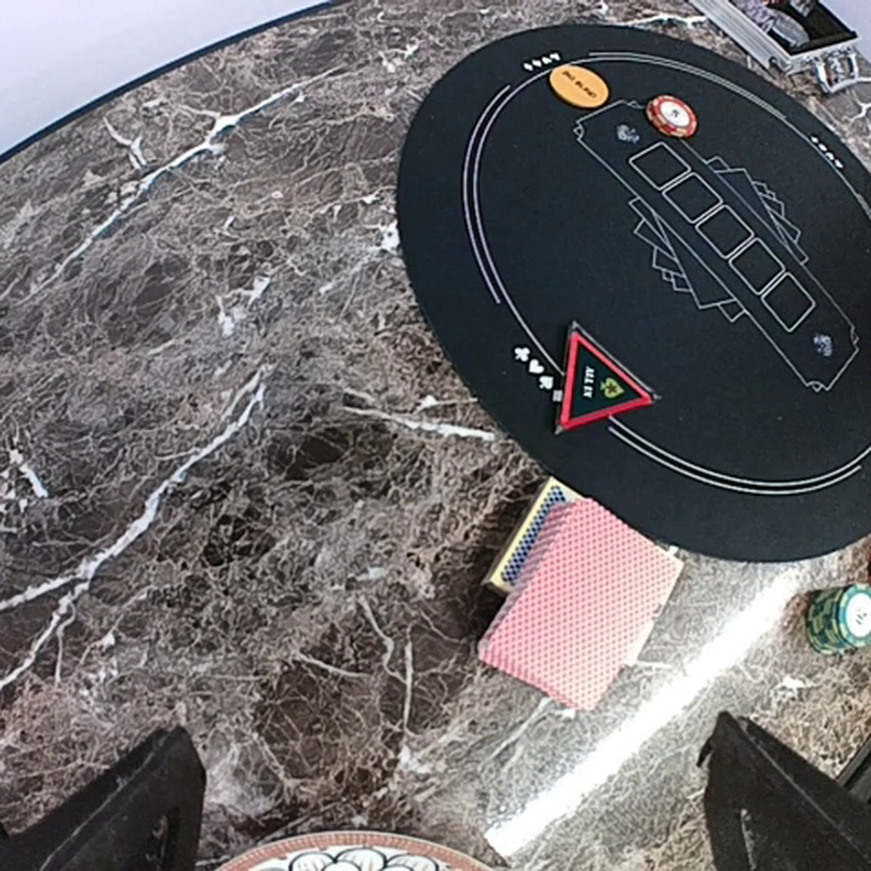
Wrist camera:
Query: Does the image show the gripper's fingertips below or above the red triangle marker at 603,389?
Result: below
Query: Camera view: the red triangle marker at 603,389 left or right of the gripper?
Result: right
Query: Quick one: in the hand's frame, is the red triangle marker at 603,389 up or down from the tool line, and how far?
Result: 1.3 inches down
